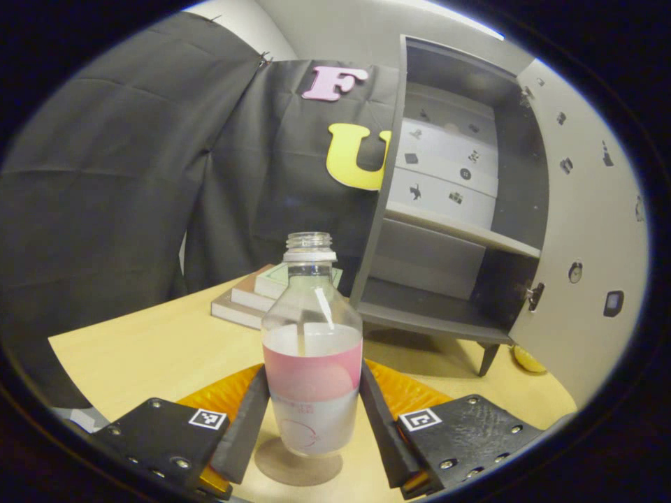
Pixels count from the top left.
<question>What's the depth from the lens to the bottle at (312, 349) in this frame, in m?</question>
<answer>0.101 m.</answer>
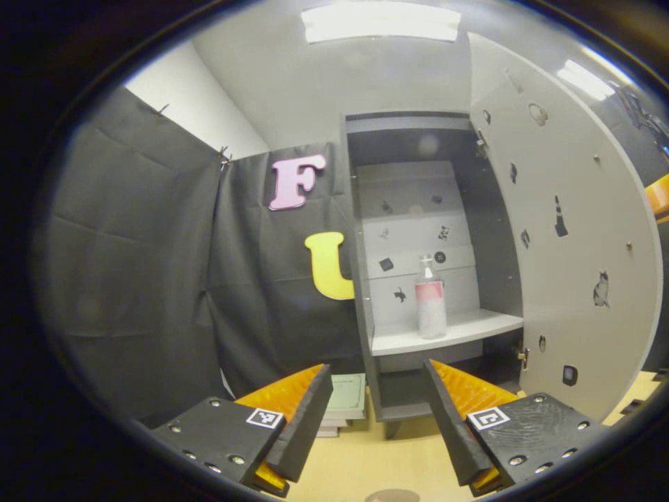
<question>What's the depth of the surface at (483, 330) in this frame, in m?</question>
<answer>0.378 m.</answer>
